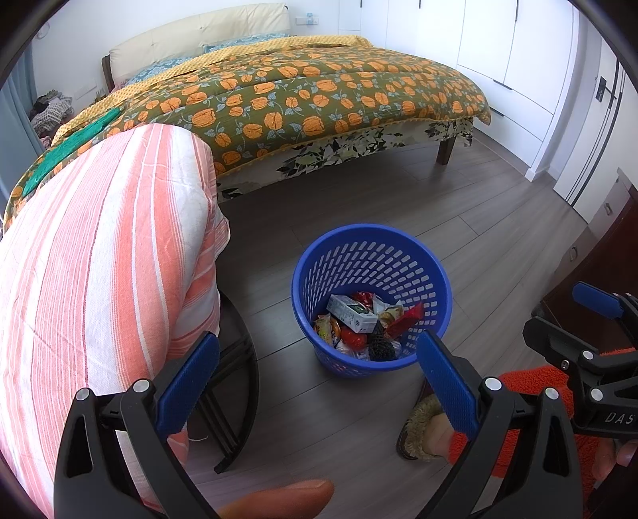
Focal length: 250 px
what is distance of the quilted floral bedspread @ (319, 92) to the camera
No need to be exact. About 47 cm.
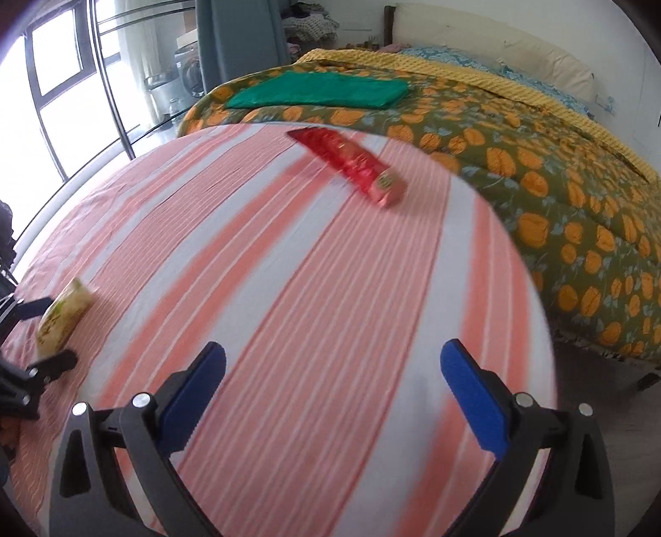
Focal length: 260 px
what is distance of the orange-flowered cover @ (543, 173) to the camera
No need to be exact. About 27 cm.
